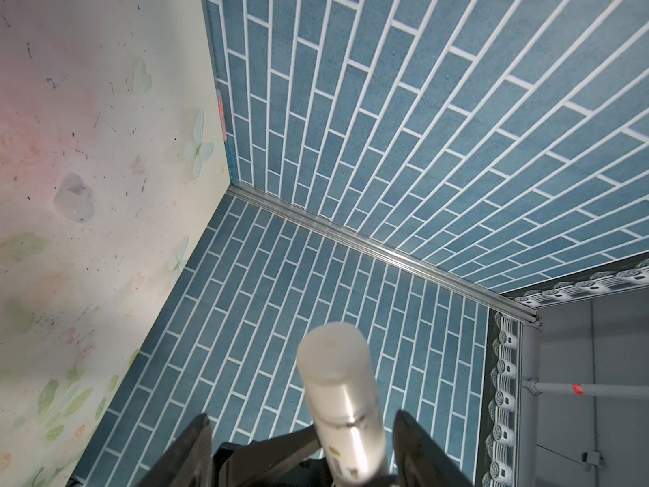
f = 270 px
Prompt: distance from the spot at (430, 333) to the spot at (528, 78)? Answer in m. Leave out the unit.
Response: 0.572

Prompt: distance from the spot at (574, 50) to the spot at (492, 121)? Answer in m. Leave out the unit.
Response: 0.101

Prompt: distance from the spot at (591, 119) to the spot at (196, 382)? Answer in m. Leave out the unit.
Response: 0.812

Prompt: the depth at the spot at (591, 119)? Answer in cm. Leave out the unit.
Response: 40.6

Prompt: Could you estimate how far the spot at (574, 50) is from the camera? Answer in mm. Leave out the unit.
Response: 358

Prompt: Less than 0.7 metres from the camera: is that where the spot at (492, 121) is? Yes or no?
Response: yes

